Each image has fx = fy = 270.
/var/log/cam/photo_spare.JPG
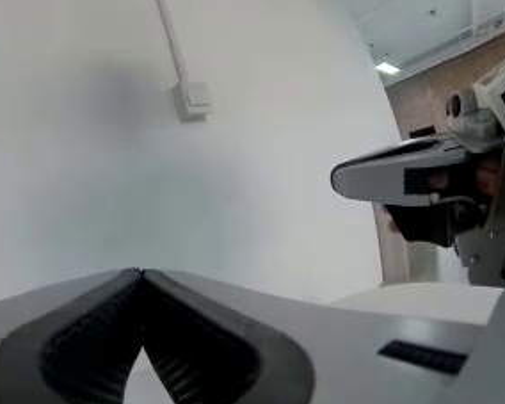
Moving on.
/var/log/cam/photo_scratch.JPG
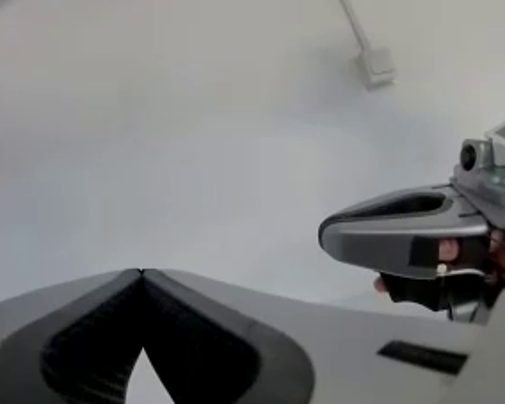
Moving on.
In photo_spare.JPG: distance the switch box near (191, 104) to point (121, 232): 32 cm
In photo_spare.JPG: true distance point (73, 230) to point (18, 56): 37 cm
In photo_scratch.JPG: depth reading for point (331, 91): 71 cm
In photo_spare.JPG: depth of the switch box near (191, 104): 58 cm
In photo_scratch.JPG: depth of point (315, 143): 72 cm
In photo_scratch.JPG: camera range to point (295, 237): 74 cm
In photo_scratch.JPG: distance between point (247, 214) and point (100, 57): 63 cm
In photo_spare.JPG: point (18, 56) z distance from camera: 32 cm
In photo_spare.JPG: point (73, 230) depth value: 41 cm
